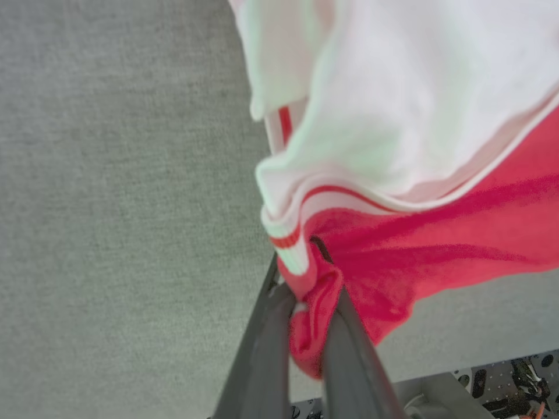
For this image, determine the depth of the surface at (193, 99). About 4.0 inches
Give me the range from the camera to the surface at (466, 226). About 4.4 inches
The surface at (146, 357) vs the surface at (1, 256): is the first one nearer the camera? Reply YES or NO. NO
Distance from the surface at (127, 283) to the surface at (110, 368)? About 2.0 inches
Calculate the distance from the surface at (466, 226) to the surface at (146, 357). About 6.1 inches
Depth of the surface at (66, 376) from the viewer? About 5.6 inches
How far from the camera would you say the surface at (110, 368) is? About 5.6 inches
